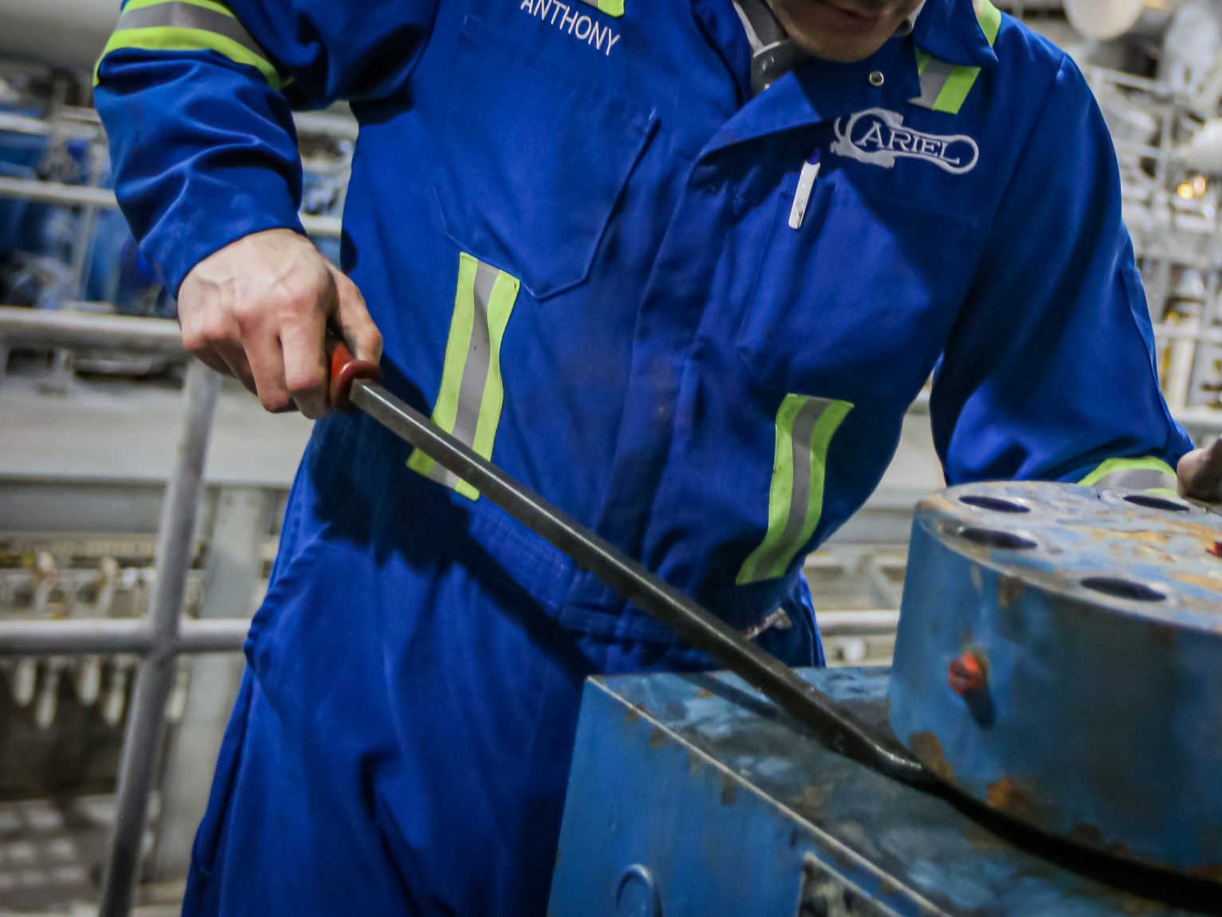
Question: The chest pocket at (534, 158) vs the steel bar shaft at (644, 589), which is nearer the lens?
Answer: Pretty sure it's the steel bar shaft.

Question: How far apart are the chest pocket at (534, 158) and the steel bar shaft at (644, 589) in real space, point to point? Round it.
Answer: They're about 0.4 meters apart.

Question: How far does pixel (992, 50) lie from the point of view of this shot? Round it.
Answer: Maybe 1.4 meters.

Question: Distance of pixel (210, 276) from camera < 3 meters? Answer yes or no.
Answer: yes

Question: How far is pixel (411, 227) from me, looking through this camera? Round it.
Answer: Maybe 1.4 meters.

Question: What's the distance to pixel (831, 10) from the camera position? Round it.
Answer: 1.3 meters, roughly.

